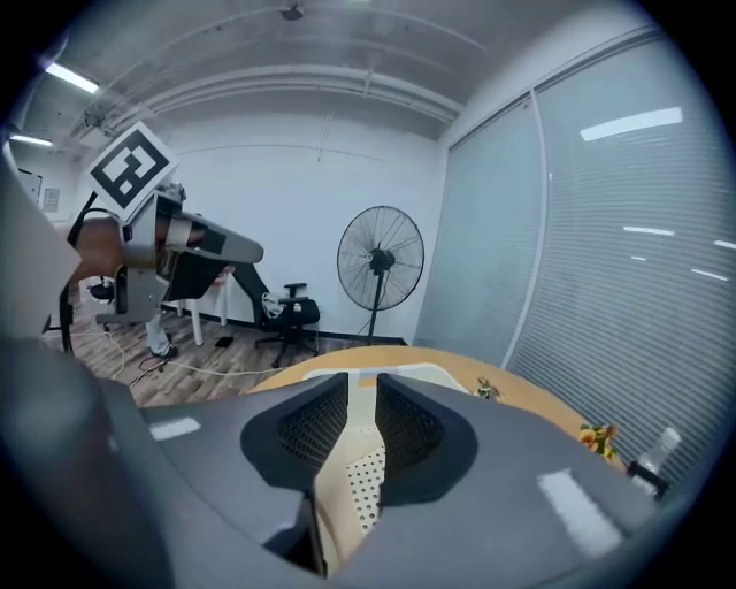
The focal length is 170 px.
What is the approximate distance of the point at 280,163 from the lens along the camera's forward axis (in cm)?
145.9

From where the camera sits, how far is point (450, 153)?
1.365 m

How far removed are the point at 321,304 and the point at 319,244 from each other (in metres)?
0.623

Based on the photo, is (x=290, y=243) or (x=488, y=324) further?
(x=290, y=243)

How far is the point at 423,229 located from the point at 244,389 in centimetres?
206.2

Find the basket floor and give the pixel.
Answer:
(366, 482)

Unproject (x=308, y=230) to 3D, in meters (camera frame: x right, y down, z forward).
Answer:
(-0.589, -0.608, 1.647)

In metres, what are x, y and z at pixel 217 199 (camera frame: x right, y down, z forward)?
(-1.651, -1.012, 1.437)

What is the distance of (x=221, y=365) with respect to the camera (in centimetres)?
112.8

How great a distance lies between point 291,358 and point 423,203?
6.641 feet

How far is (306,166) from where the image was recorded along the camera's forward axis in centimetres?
150.3

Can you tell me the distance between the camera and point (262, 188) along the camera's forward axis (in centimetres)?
149.3

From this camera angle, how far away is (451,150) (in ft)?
4.423

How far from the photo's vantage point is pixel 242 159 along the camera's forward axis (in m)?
1.373

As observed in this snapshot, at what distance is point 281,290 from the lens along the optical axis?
5.698 feet

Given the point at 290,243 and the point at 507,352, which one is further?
the point at 290,243

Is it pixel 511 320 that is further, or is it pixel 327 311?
pixel 327 311

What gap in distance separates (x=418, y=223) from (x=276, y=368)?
193.1cm
